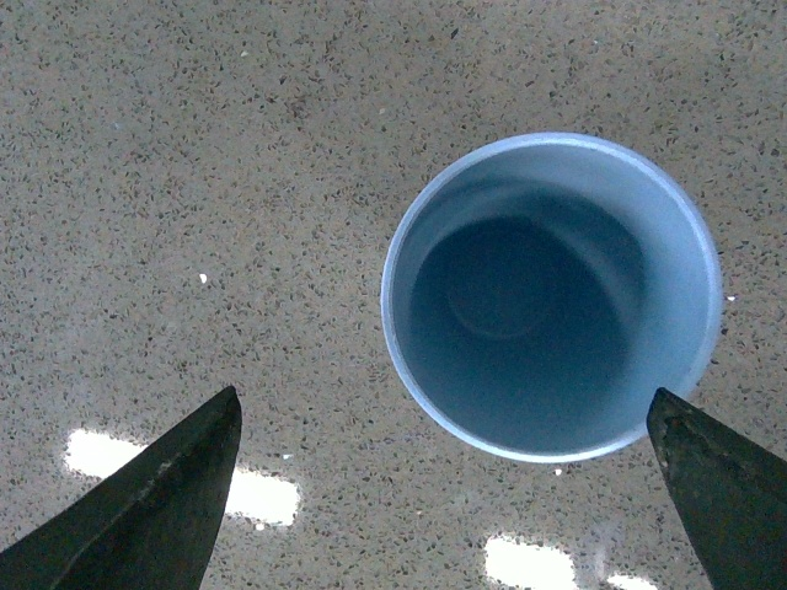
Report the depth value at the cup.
21.0 centimeters.
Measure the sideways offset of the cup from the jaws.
Right 6.0 centimeters.
